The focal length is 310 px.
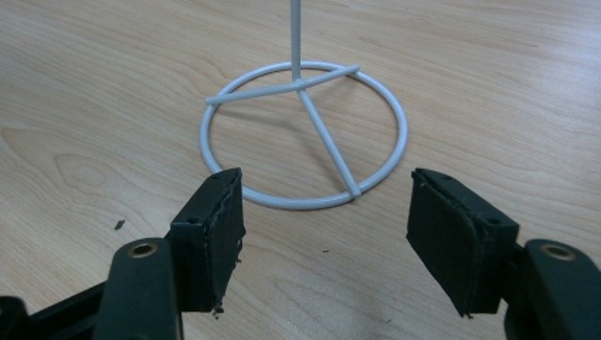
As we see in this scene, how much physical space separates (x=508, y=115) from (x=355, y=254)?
0.496 ft

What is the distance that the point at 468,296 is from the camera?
7.2 cm

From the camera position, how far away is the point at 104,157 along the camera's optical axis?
19.4cm

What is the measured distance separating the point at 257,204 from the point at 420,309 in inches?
3.69

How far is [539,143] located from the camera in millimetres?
193

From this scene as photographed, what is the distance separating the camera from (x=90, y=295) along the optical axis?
0.062 m

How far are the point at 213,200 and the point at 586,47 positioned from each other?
337mm

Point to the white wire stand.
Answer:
(323,132)

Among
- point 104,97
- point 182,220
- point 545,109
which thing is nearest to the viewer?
point 182,220

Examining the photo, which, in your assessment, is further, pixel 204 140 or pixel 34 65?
pixel 34 65

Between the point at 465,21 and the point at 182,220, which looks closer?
the point at 182,220

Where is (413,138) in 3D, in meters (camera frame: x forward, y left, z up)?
(0.198, -0.073, 0.020)

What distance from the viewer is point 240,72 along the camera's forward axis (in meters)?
0.247

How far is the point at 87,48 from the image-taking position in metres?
0.278

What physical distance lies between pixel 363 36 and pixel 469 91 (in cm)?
10.6

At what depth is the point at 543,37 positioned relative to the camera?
0.270 m

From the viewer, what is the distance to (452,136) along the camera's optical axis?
7.79 inches

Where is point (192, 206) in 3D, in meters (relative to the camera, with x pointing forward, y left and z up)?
(0.076, 0.027, -0.009)
